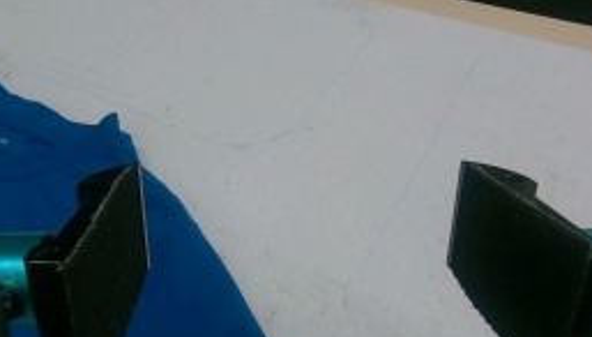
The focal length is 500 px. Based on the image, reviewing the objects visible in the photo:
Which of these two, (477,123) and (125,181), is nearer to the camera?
(125,181)

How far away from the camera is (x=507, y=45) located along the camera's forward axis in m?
0.356

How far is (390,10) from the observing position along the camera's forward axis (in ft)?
1.294

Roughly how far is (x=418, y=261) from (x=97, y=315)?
0.546 feet

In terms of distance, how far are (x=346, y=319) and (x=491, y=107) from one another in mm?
170

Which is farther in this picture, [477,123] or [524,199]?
[477,123]

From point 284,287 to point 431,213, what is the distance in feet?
0.265

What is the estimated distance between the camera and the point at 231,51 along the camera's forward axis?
34.9cm

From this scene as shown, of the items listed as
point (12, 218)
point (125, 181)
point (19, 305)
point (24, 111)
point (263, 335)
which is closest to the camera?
point (19, 305)

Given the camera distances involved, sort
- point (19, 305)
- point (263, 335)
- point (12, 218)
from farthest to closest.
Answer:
point (12, 218)
point (263, 335)
point (19, 305)

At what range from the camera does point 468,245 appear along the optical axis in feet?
0.342

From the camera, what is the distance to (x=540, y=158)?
0.272 m

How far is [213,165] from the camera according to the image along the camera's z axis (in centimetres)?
26.2

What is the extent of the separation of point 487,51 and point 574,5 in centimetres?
70.1

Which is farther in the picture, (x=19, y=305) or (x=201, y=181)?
(x=201, y=181)

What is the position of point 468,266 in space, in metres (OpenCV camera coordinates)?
(0.035, 0.020, 0.105)

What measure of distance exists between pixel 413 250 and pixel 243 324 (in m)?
0.084

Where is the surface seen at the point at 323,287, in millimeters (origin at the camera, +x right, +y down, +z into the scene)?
(11, 50, 209)

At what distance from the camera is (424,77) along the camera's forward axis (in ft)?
1.073

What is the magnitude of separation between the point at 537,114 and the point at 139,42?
26.3cm

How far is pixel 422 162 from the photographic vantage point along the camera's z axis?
26.7 centimetres

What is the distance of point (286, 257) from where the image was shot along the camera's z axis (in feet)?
0.720

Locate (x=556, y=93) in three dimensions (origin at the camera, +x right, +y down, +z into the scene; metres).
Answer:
(0.153, -0.044, 0.315)
